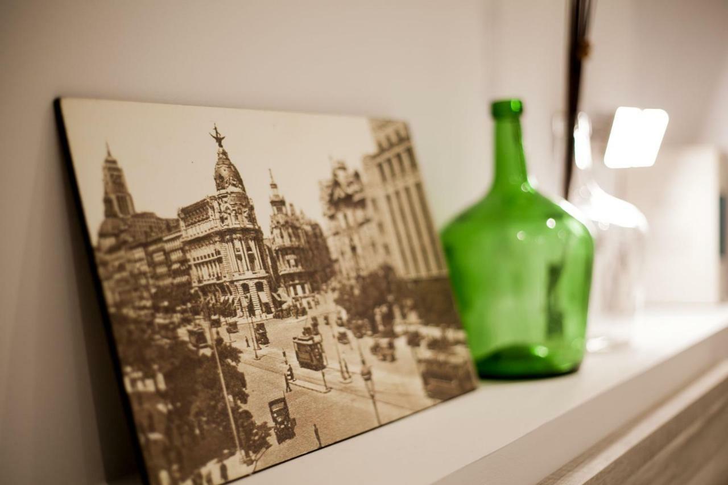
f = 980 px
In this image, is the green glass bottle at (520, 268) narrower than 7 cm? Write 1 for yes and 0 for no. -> 0
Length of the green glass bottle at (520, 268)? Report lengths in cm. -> I make the green glass bottle at (520, 268) about 30.0 cm.
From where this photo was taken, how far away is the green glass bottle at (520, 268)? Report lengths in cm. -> Looks like 106.1 cm.
